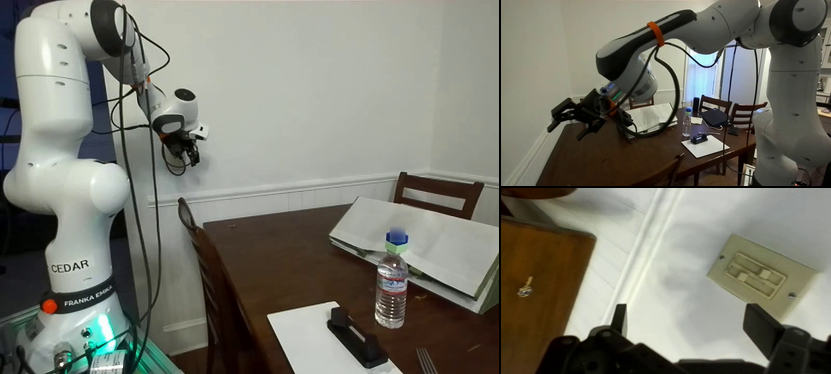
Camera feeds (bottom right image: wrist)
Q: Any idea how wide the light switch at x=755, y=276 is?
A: 7.0 centimetres
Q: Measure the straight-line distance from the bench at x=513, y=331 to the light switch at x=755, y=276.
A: 53.8 centimetres
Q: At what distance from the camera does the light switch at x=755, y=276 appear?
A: 27.7 centimetres
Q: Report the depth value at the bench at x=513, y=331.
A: 52.9 centimetres
